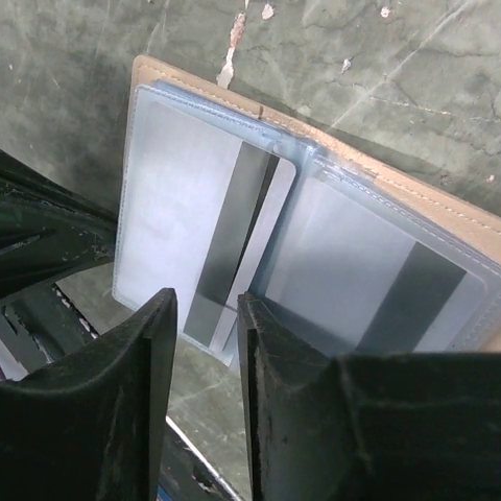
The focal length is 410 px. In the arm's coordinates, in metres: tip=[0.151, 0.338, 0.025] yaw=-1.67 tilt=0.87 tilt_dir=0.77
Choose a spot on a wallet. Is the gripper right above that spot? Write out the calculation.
Wallet: pixel (243, 198)
Going straight down, the gripper lands at: (221, 290)
Gap right in the picture ~ 0.009 m
Gap up in the picture ~ 0.036 m
Picture right, in the arm's axes = (cos(yaw), sin(yaw)) = (cos(-1.67), sin(-1.67)) = (-0.099, -0.995)
Picture up, in the arm's axes = (-sin(yaw), cos(yaw)) = (0.995, -0.099)
Move = gap right * picture right + gap up * picture up = 0.009 * (-0.099, -0.995) + 0.036 * (0.995, -0.099) = (0.035, -0.013) m
Goal = tip + move = (0.151, 0.338) + (0.035, -0.013) = (0.186, 0.325) m
Distance to move = sqrt(0.035**2 + (-0.013)**2) = 0.037 m
Lined up (within 0.02 m)? 0.037 >= 0.02, so no
